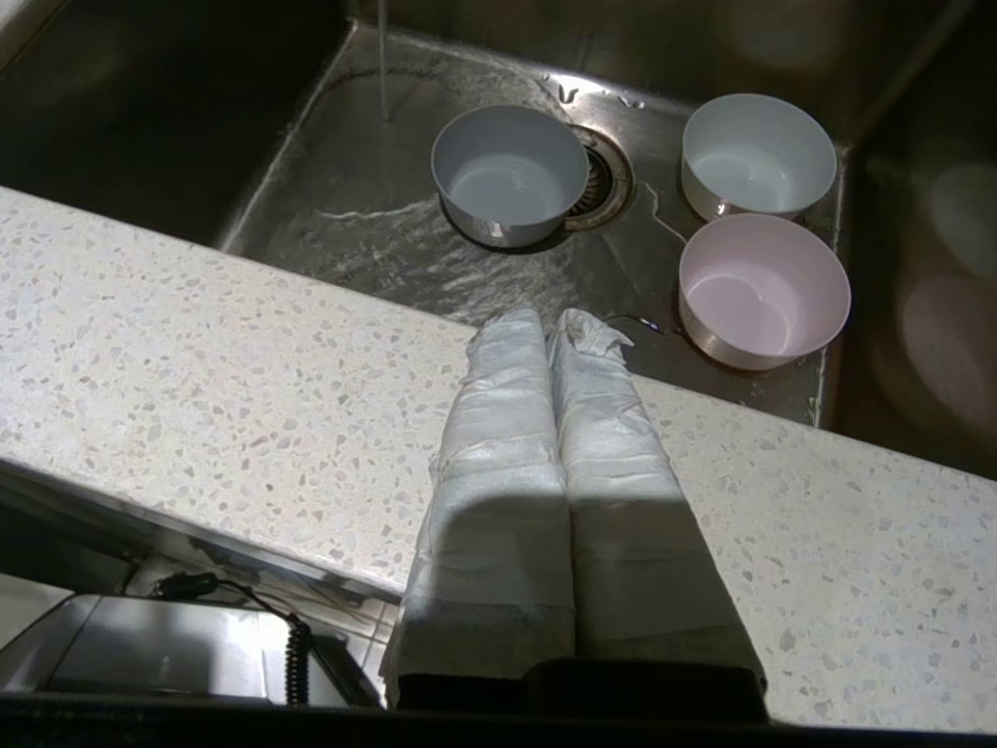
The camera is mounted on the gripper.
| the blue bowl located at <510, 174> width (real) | 11.9 cm |
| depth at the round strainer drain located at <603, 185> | 56.3 cm |
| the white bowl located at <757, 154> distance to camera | 56.5 cm |
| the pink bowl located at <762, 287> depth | 50.8 cm |
